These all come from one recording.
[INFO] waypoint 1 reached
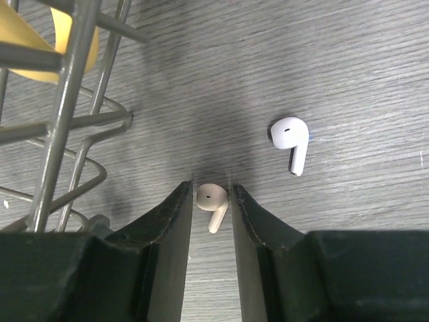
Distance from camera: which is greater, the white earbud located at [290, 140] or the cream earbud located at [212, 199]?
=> cream earbud
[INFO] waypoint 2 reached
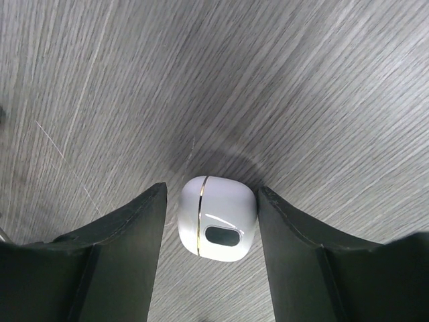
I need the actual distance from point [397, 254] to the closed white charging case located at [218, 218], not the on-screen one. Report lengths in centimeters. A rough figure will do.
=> 10
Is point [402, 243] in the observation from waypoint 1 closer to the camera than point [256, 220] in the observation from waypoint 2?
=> Yes
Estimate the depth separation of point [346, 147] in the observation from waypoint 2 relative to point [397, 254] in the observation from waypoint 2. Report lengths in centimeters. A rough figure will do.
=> 9
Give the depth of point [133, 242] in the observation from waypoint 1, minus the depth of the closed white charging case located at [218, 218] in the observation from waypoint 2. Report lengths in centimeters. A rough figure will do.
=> -7
